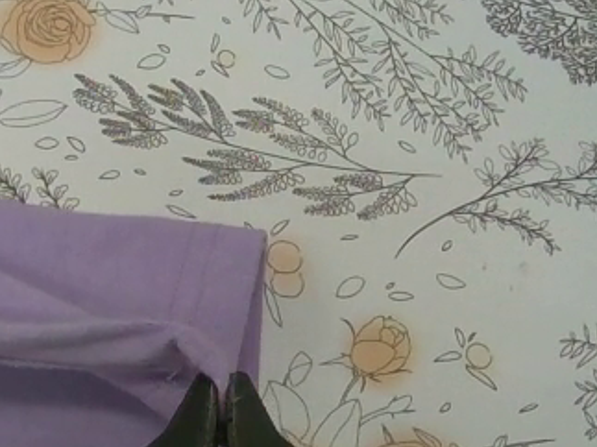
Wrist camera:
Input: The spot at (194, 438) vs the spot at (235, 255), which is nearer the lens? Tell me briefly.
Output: The spot at (194, 438).
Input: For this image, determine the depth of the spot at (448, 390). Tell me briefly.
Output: About 0.210 m.
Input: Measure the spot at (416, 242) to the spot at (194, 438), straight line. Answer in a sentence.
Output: I'd say 0.134 m.
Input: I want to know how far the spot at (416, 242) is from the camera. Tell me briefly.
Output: Approximately 0.224 m.
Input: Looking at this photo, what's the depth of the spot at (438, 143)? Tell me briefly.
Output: Roughly 0.237 m from the viewpoint.
